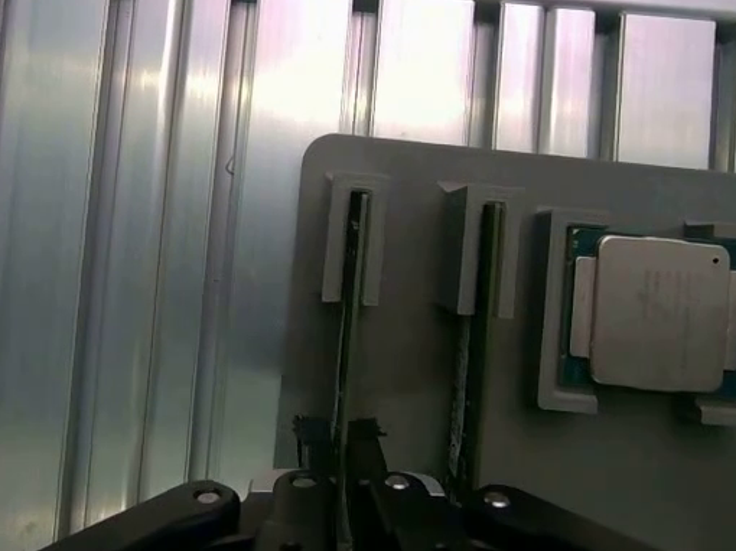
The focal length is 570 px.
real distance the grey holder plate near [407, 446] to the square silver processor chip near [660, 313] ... 8.2 centimetres
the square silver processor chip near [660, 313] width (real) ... 3.9 centimetres
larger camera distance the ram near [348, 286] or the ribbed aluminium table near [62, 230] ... The ribbed aluminium table
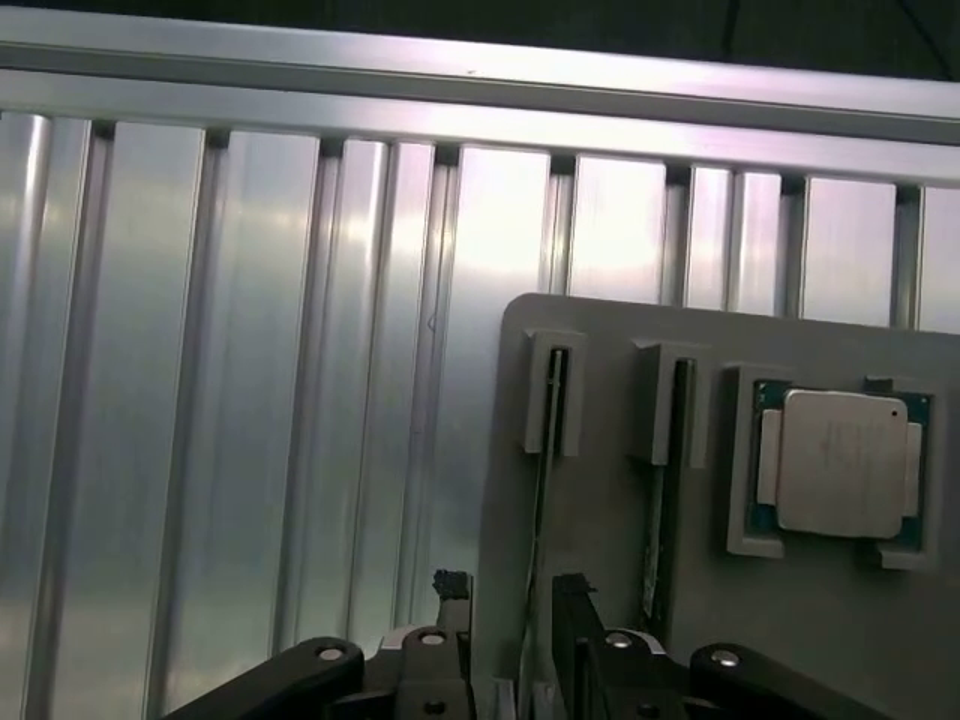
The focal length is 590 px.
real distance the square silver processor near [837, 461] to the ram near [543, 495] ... 8.9 centimetres
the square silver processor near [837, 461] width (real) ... 3.8 centimetres
